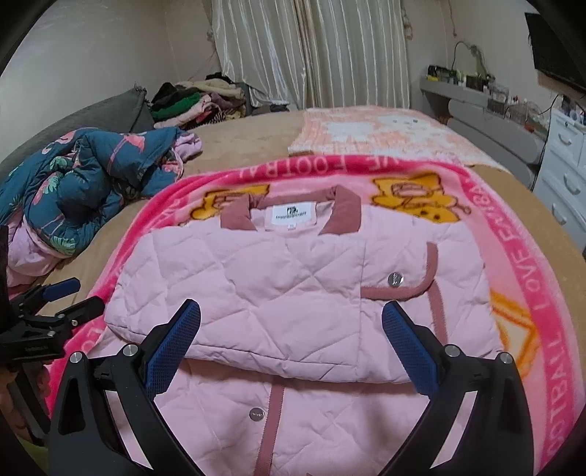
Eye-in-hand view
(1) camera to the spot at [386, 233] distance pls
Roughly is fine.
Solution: 30 cm.
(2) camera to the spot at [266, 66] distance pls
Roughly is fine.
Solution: 196 cm.
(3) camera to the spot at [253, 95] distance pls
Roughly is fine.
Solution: 215 cm.
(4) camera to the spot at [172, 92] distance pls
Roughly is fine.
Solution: 150 cm.
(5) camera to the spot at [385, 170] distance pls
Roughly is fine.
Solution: 48 cm.
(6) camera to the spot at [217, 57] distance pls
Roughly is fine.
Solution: 186 cm.
